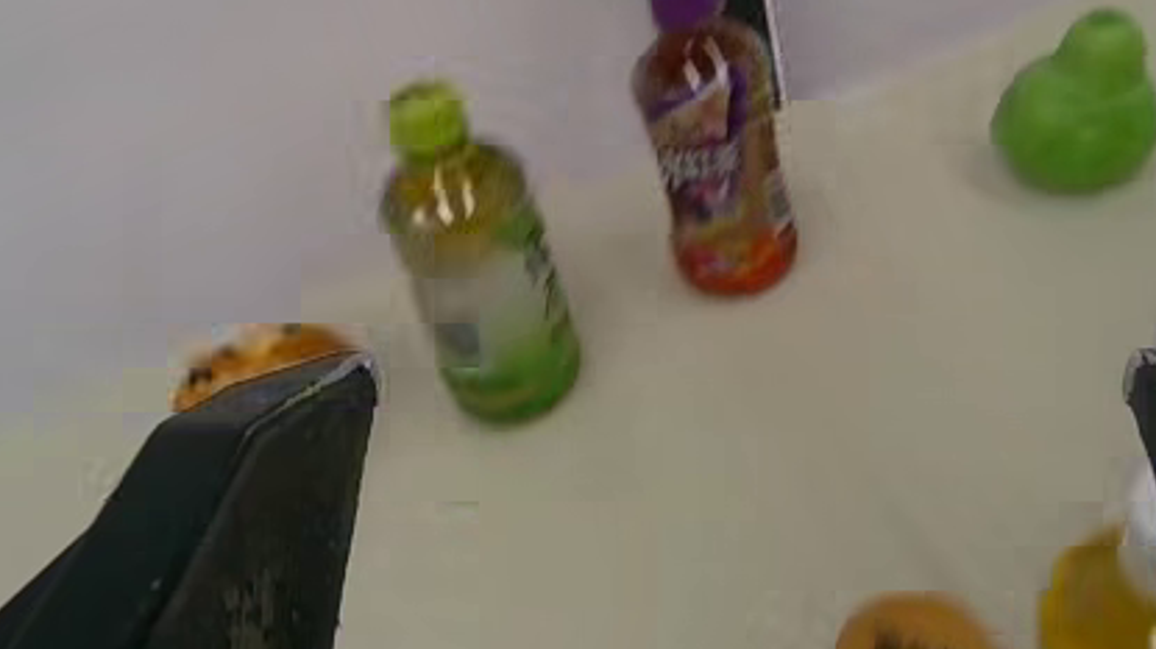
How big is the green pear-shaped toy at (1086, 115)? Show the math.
Real size ≈ 7.8 cm
Edges: (1019, 176), (1147, 61)
Apparent size = √((1147 - 1019)² + (176 - 61)²) = 172 px
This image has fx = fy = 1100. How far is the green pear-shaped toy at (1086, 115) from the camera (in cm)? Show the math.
Depth = focal length × real size / apparent size = 1100 × 7.8 / 172 = 49.9 cm
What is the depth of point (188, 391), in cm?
48.6
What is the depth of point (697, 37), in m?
0.465
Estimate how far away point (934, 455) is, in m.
0.433
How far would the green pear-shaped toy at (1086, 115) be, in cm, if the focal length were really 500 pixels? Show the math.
Depth = focal length × real size / apparent size = 500 × 7.8 / 172 = 22.7 cm
